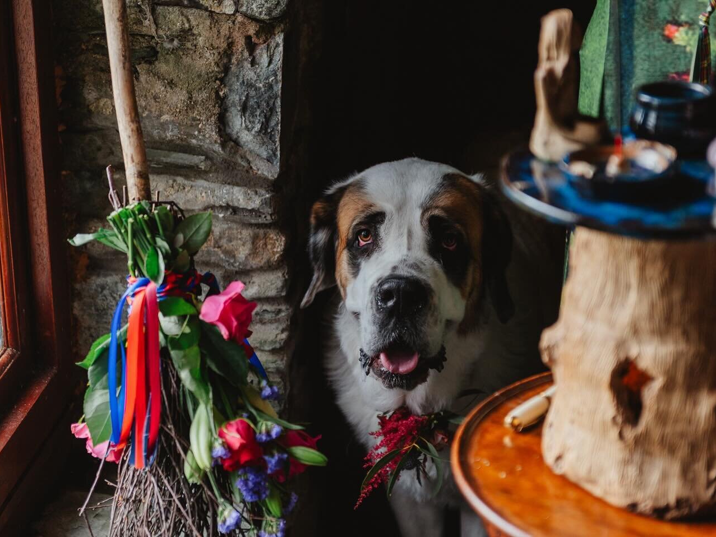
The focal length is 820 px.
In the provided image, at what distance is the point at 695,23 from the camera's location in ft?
3.44

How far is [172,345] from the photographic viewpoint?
3.90 ft

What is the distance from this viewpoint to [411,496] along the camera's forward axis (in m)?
1.84

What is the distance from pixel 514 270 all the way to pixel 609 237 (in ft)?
3.55

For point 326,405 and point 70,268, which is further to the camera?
point 326,405

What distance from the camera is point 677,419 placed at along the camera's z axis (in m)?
0.82

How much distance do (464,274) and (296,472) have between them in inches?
22.7

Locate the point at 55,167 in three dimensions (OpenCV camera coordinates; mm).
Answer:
(-561, -186, 1519)

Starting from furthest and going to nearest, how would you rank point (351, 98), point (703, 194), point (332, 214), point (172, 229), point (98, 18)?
1. point (351, 98)
2. point (332, 214)
3. point (98, 18)
4. point (172, 229)
5. point (703, 194)

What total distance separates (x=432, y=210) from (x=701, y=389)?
2.80 ft

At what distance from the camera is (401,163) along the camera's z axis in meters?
1.74

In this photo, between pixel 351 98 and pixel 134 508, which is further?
pixel 351 98

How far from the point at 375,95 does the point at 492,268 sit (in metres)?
0.74

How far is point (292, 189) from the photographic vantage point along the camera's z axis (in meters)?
1.68

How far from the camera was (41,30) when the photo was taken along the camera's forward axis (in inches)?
56.3

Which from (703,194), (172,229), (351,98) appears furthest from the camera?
(351,98)

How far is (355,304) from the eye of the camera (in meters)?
1.65

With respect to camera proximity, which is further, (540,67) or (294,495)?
(294,495)

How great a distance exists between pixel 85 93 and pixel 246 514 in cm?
81

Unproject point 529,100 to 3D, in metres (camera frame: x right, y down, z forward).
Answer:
(0.51, -0.50, 2.42)

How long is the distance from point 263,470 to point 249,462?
26 millimetres

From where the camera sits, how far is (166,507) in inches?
49.2

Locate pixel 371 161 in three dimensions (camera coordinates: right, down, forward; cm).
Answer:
(4, -30, 228)
